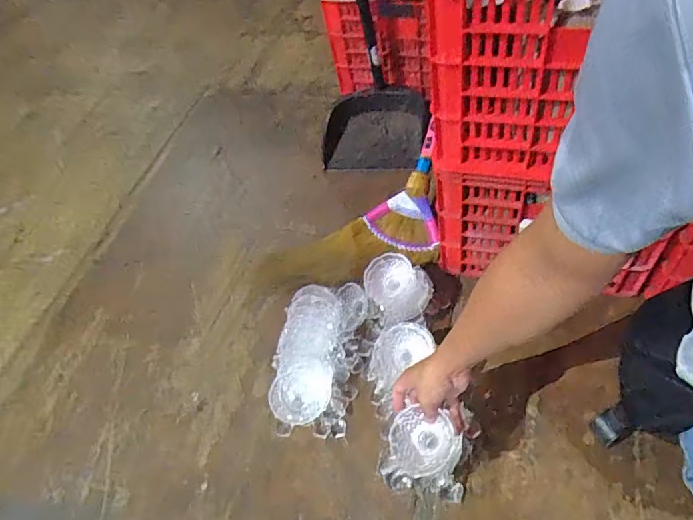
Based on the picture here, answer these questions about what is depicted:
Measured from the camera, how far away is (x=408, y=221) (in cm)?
109.9

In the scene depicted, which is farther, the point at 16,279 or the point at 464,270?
the point at 16,279

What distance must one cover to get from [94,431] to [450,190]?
0.806m

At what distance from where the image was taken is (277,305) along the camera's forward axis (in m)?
1.045

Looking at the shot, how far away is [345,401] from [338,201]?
1.696 feet

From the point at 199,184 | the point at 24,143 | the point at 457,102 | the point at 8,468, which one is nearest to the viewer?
the point at 457,102

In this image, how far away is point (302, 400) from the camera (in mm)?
880

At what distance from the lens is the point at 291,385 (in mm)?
885

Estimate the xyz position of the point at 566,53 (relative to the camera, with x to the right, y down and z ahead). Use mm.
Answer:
(256, -238, 553)

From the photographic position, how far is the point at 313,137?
4.722 ft

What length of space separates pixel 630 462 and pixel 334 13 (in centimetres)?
118.6

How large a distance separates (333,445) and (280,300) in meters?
0.334

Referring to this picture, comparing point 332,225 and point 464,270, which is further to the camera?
point 332,225

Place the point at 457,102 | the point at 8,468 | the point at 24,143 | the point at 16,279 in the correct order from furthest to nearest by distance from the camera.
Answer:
the point at 24,143 → the point at 16,279 → the point at 8,468 → the point at 457,102

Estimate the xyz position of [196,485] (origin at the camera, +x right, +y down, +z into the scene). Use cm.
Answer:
(-25.5, 39.3, 85.7)

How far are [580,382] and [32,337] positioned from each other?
3.574ft

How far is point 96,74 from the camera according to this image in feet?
5.487

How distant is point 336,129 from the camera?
4.259ft

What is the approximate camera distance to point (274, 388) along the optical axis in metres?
0.881

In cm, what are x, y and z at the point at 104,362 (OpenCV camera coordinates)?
(-48.0, 21.0, 103.0)

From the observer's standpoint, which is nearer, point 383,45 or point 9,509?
point 9,509

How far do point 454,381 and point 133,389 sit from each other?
2.276ft

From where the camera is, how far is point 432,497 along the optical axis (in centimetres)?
76.7
